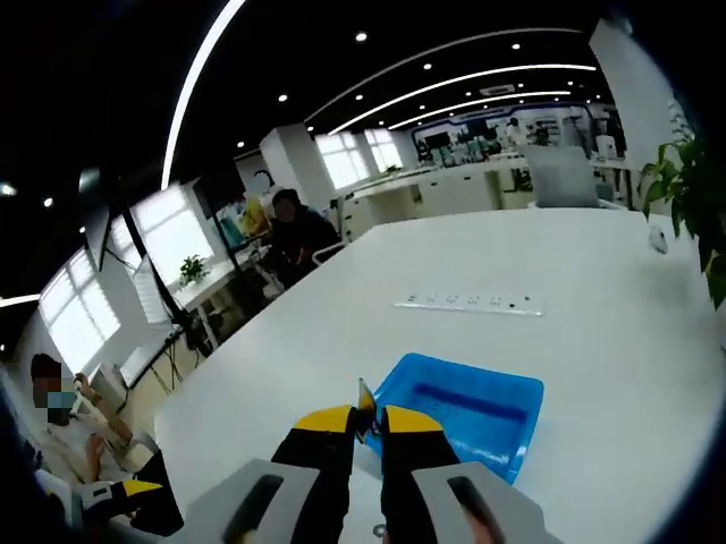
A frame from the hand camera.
Input: Looking at this photo, what's the depth of pixel column 200, row 321?
Output: 1.76m
Input: Could you work out the distance between pixel column 258, row 161 and pixel column 361, row 313?
Output: 4.83m
Input: Find which of pixel column 258, row 161 and pixel column 532, row 159 lies farther from the camera.
Output: pixel column 258, row 161
Input: Need the closer of pixel column 491, row 122 and pixel column 344, row 120 to the camera.
Output: pixel column 491, row 122
